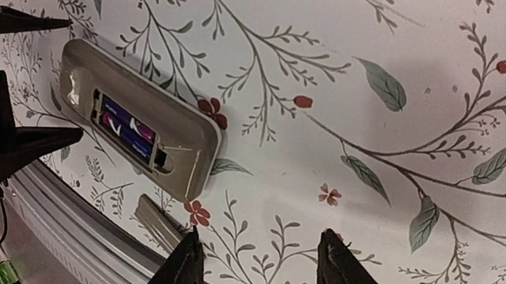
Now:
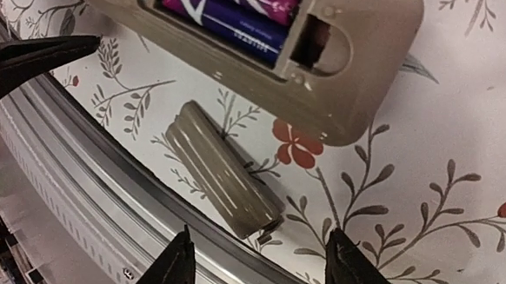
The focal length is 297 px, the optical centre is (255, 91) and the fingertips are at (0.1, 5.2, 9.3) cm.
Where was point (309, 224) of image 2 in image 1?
[220, 258]
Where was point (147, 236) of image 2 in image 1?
[139, 280]
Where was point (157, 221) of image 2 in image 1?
[144, 268]
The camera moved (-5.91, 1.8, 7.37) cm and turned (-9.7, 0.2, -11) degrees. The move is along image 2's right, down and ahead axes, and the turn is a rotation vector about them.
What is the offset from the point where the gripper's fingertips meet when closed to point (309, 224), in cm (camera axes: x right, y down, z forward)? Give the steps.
Match in image 1: (220, 258)
Lens distortion: too large to triangulate
Depth ≈ 10.3 cm
Right of the camera ≈ 2.1 cm
Down from the camera ≈ 5.0 cm
Offset = (right, down, depth) - fingertips = (2.1, 5.0, 10.3) - (0.1, 5.2, 9.3) = (2.0, -0.2, 1.0) cm
Between the fingers? maybe
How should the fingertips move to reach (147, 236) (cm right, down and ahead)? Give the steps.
Match in image 1: (139, 280)
Lens distortion: too large to triangulate
Depth ≈ 15.5 cm
Right of the camera ≈ -6.4 cm
Down from the camera ≈ 8.7 cm
Offset = (right, down, depth) - fingertips = (-6.4, 8.7, 15.5) - (0.1, 5.2, 9.3) = (-6.5, 3.5, 6.2) cm
Between the fingers? no
